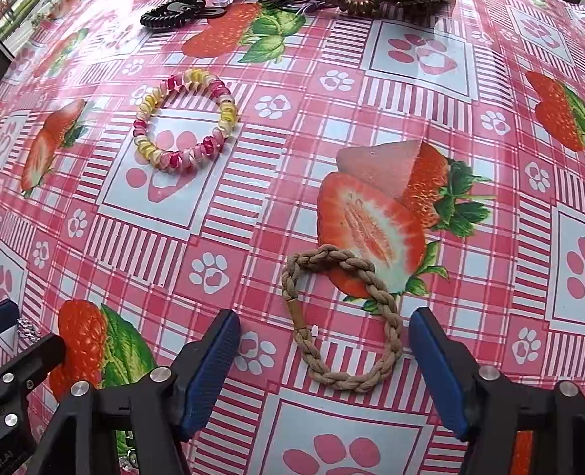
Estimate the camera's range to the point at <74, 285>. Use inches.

Somewhere near 5.5 inches.

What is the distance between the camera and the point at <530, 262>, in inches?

Somewhere near 4.5 inches.

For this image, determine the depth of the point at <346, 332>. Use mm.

The point at <346, 332> sits about 119 millimetres away.

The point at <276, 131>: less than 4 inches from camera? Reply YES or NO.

NO

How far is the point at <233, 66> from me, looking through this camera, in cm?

Close to 16.7 centimetres.

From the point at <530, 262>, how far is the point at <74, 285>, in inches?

9.7 inches

